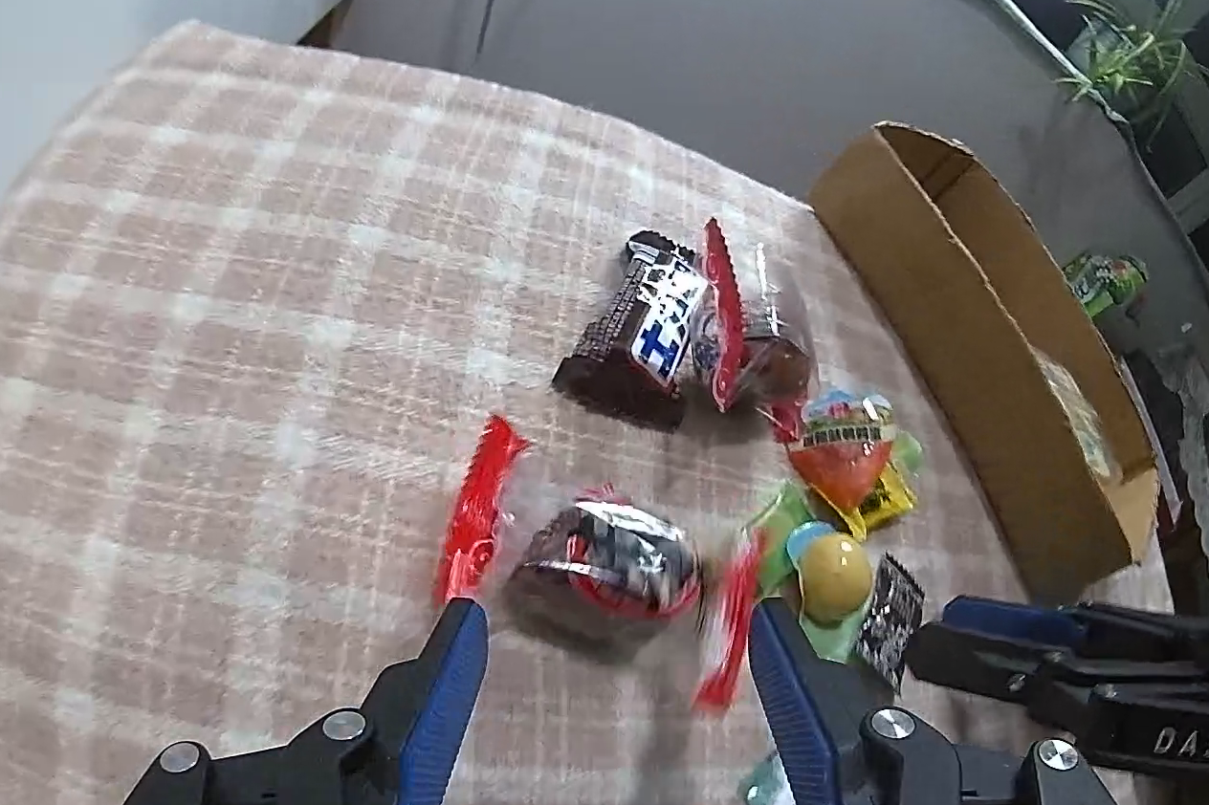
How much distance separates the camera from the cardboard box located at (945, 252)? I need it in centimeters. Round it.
22

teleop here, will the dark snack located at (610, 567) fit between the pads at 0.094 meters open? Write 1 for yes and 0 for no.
1

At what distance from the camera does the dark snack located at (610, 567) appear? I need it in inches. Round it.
5

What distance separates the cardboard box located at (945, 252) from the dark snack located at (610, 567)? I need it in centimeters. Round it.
21

